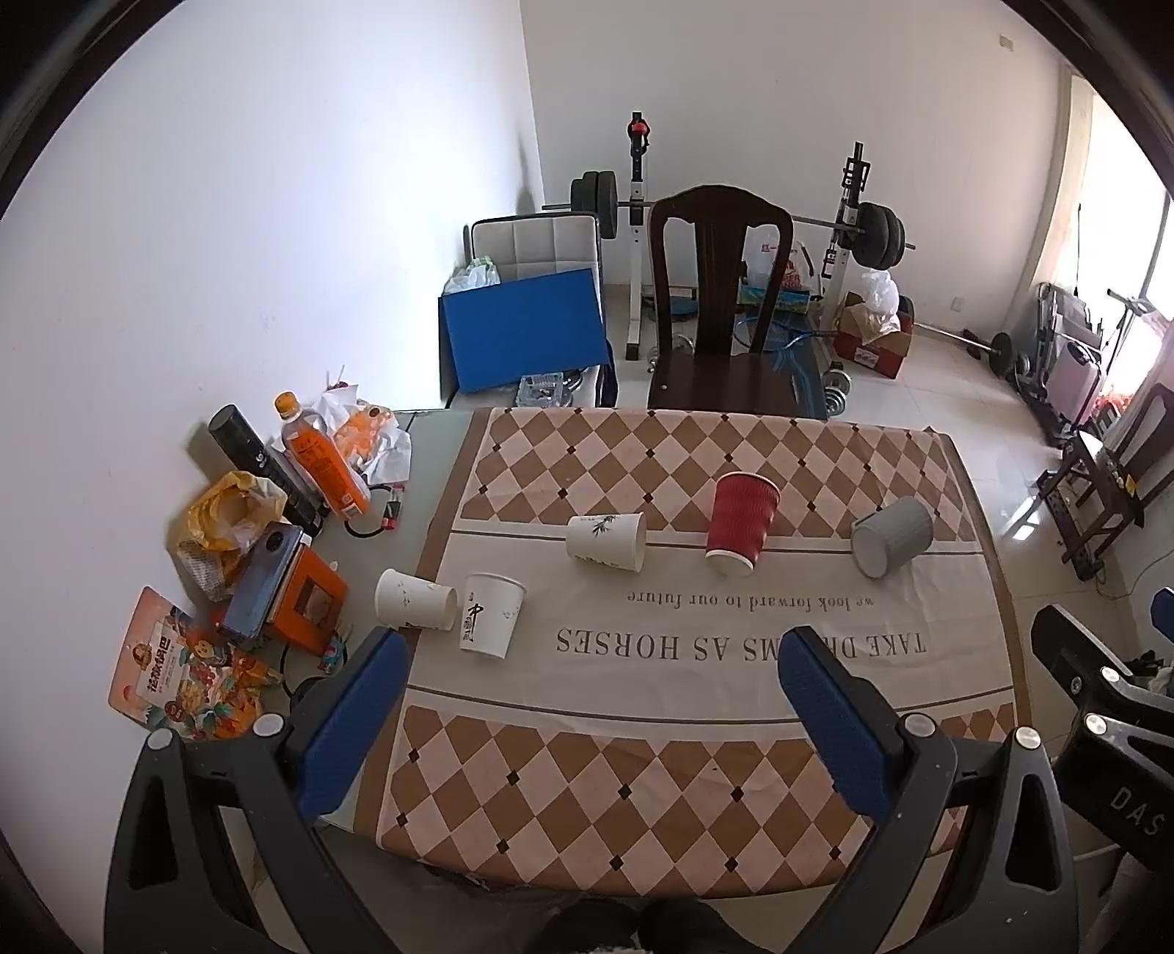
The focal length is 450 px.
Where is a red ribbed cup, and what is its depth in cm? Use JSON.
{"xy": [743, 498], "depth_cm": 53.2}
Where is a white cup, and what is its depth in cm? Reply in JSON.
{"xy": [609, 538], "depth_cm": 52.9}
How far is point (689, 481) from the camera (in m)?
0.651
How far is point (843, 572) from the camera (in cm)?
54.0
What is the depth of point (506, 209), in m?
1.525
